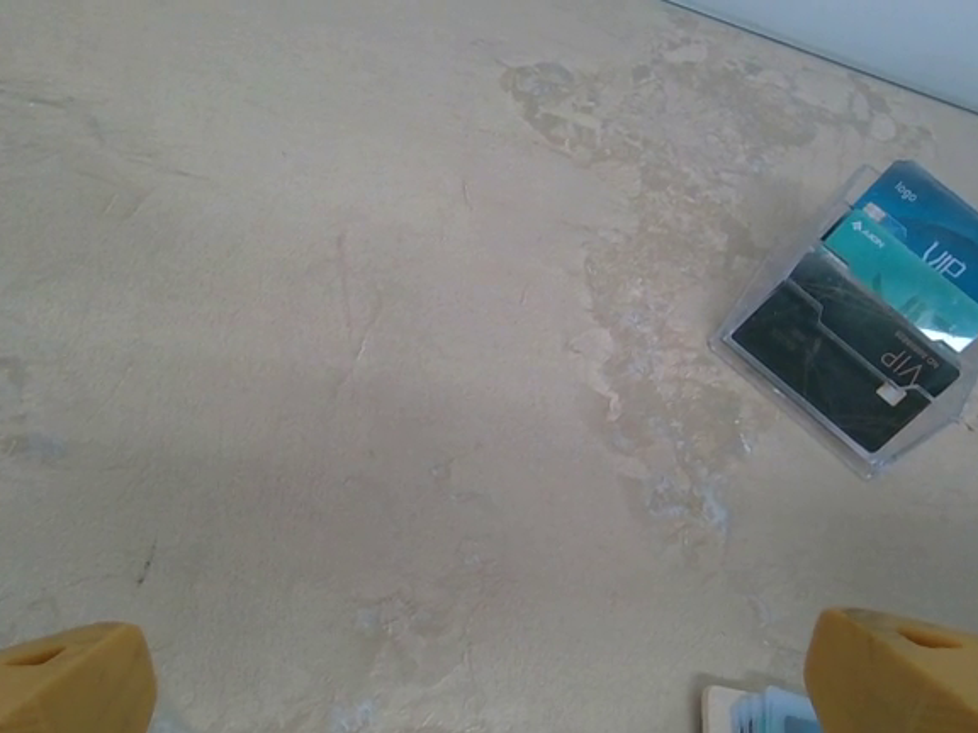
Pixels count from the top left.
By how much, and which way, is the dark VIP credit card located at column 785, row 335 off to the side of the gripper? 0.154 metres to the right
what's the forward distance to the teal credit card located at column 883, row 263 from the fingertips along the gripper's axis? 0.259 metres
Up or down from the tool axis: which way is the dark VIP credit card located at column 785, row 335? down
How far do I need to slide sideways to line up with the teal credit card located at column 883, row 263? 0.206 metres to the right
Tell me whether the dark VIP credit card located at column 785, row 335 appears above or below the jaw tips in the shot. above
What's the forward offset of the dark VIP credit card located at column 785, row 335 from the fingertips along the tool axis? 0.237 metres
